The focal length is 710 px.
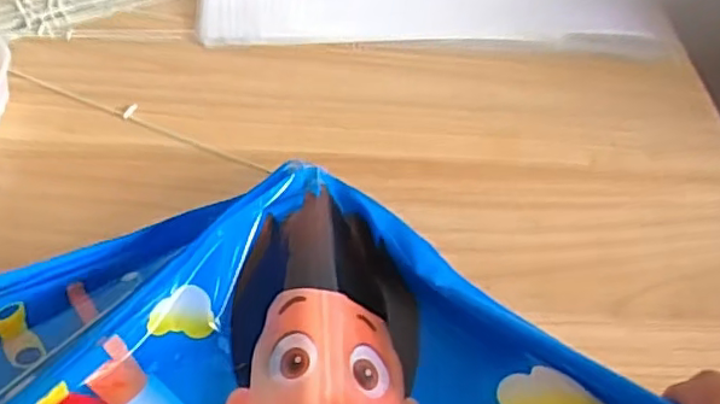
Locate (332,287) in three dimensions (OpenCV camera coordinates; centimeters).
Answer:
(-1.9, 5.8, 48.2)

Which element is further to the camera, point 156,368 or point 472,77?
point 472,77

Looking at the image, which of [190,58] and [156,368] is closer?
[156,368]

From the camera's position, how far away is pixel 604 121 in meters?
0.653

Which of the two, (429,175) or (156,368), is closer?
(156,368)

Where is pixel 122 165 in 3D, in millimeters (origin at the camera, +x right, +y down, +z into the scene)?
(-196, -30, 571)

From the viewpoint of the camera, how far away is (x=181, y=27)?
0.671 m

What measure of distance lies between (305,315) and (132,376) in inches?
4.58

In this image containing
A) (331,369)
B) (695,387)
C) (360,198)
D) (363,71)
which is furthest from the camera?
(363,71)

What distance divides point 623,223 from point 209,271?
32.5 centimetres

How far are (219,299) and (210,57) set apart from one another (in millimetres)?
271

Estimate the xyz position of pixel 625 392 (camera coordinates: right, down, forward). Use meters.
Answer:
(0.154, 0.111, 0.430)

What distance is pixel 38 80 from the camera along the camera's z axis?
603 mm

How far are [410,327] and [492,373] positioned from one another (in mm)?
59

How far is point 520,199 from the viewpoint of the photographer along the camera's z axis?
587 mm

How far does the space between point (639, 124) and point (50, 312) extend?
1.693ft

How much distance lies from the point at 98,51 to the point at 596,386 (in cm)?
49.7

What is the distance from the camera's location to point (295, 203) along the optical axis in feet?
1.676

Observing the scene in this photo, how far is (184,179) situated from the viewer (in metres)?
0.568

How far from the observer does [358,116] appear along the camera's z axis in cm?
62.8

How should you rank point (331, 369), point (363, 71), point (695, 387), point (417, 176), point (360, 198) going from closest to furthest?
1. point (695, 387)
2. point (331, 369)
3. point (360, 198)
4. point (417, 176)
5. point (363, 71)

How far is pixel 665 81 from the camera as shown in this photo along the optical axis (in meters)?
0.703

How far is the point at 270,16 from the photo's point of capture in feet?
2.230
